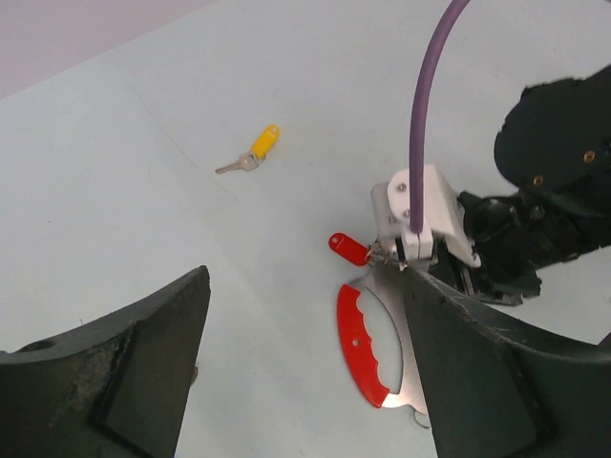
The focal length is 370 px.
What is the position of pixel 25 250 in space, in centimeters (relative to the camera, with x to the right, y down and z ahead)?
(-31.6, 2.1, 41.1)

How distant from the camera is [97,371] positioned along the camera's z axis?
0.234 feet

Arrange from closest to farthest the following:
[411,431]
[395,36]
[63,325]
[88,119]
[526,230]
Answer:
[526,230]
[411,431]
[63,325]
[88,119]
[395,36]

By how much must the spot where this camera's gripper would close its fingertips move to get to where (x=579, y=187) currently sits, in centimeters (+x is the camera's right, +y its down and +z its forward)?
(12.5, -3.8, 1.9)

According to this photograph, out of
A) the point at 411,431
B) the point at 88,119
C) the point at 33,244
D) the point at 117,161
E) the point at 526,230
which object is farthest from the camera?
the point at 88,119

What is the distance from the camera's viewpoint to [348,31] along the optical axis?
22.08 inches

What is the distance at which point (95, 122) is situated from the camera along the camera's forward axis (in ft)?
1.618

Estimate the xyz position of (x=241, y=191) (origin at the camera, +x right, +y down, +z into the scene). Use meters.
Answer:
(-0.079, -0.048, 0.438)

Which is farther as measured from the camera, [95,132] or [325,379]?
[95,132]

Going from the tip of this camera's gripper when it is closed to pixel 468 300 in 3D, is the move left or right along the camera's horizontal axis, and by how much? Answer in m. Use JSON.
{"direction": "right", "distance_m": 0.049}

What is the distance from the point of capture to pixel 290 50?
0.546 metres

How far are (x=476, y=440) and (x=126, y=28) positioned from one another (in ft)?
2.169

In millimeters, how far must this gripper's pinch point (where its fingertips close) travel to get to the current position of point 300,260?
248

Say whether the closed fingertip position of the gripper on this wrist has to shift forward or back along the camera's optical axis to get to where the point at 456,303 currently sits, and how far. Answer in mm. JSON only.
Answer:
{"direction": "back", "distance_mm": 44}

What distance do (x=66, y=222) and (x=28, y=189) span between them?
77 mm

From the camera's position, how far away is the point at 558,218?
0.739 ft

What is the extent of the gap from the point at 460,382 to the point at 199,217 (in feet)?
1.223

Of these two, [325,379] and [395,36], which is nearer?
[325,379]

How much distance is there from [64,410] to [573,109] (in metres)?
0.212

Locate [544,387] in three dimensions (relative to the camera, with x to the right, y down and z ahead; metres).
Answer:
(0.039, 0.026, 0.061)

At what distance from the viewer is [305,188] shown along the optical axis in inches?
17.25

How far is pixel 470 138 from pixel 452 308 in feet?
1.381

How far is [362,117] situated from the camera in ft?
1.587

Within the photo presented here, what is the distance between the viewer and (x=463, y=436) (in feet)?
0.304

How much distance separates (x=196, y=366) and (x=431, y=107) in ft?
1.375

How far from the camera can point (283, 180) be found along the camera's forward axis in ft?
1.454
